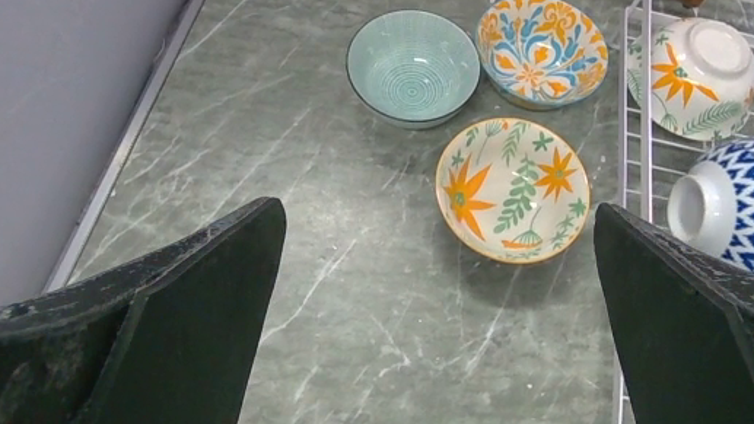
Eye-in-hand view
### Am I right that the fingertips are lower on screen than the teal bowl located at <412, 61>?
Yes

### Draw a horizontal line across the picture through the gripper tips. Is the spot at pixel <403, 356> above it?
No

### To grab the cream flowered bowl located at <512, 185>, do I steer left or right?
Right

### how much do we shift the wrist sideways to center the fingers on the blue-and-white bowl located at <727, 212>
179 millimetres to the right

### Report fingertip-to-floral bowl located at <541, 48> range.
432 millimetres

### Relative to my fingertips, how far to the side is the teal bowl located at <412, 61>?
31 millimetres to the left

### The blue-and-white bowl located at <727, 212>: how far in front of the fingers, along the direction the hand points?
118 millimetres

